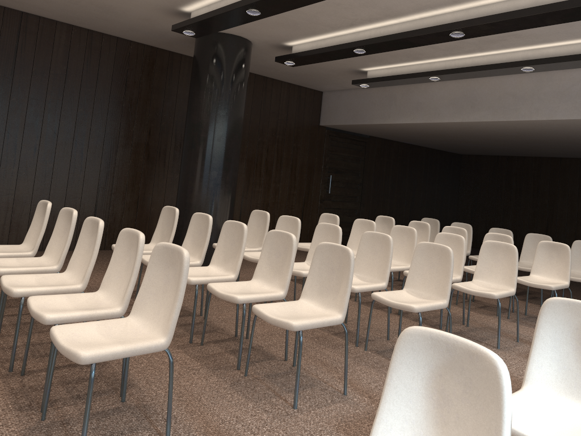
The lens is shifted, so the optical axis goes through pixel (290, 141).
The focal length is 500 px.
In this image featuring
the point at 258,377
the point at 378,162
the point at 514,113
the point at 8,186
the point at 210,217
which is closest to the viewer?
the point at 258,377

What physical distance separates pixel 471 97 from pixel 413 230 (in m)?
2.90

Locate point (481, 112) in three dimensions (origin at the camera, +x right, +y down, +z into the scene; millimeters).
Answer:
(2880, -429, 7502)

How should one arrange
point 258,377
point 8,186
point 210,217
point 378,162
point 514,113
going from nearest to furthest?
point 258,377 → point 210,217 → point 8,186 → point 514,113 → point 378,162

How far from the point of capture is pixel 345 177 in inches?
421

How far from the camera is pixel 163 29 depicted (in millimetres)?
6773

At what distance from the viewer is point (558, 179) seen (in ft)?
38.4

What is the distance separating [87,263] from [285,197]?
20.5 ft

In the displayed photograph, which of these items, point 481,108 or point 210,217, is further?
point 481,108

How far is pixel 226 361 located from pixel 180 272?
1.29 metres

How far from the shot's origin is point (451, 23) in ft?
16.0

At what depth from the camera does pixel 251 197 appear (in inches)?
356

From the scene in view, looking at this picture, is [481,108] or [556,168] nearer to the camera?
[481,108]

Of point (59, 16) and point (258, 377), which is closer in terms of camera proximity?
point (258, 377)

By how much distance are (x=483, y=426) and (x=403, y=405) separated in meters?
0.26

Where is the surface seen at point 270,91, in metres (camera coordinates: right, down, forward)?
(-0.37, -0.93, 9.31)

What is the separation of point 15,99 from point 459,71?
19.2 feet

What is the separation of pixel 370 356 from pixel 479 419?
106 inches

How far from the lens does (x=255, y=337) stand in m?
4.05

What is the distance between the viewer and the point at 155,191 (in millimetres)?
7820

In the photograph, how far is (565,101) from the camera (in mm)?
6612

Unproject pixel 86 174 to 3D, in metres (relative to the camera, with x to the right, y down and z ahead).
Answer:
(-2.92, 0.47, 7.13)

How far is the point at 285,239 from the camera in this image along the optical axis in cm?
388
